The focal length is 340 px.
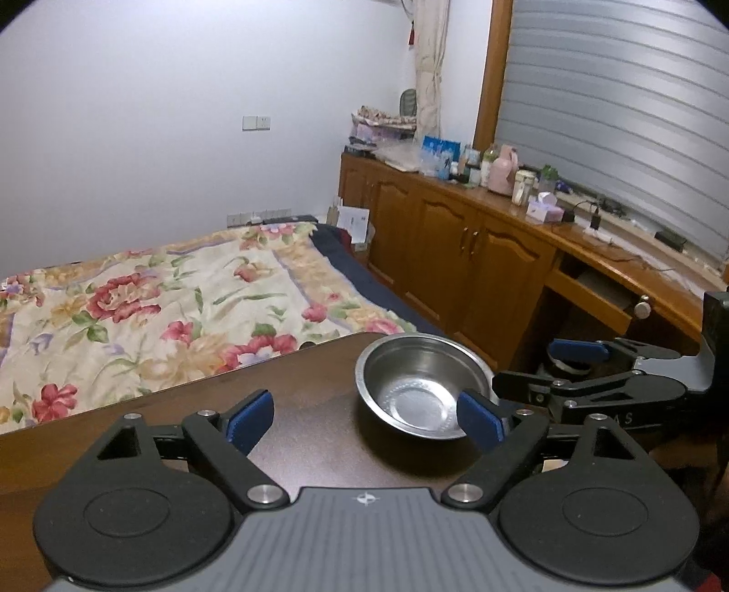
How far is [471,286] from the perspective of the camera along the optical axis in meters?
1.418

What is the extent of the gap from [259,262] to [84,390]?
2.319 feet

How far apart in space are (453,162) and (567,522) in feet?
5.816

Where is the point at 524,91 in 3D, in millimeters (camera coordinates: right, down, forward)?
(810, -1172, 1338)

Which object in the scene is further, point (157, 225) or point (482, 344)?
point (157, 225)

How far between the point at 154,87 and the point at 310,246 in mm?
1312

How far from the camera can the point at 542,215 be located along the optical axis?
3.751ft

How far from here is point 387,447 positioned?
0.921 ft

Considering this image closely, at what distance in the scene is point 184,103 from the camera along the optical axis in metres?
1.361

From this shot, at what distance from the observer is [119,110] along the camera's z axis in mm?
1169

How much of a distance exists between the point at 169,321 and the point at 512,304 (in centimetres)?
118.7

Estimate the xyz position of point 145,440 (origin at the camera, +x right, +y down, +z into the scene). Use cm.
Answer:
(-6.0, 3.3, 7.3)

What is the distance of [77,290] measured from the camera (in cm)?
82.0

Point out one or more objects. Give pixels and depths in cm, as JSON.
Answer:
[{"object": "floral quilt", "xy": [160, 310], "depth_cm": 81.9}, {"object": "steel bowl", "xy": [422, 387], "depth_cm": 34.3}, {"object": "dark wooden table", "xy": [296, 387], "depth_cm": 32.5}]

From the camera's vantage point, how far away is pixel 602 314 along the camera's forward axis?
0.938 m

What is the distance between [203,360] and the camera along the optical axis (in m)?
0.705

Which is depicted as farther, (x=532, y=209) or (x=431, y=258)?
(x=431, y=258)

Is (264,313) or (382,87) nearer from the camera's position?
(264,313)
